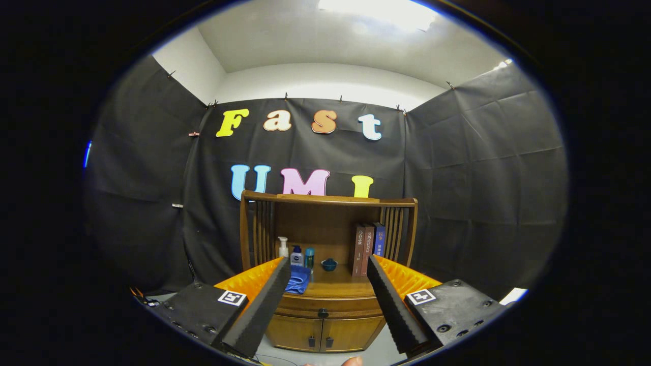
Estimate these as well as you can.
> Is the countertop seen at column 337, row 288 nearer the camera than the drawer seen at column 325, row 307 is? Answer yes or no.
No.
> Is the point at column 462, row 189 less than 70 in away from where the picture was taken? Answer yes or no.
Yes.
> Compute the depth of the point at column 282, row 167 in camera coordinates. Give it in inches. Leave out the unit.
45
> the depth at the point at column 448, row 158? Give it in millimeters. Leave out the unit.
859
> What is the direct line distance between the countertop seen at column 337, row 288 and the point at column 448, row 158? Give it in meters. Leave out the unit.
1.04
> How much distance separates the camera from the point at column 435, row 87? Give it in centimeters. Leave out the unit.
171
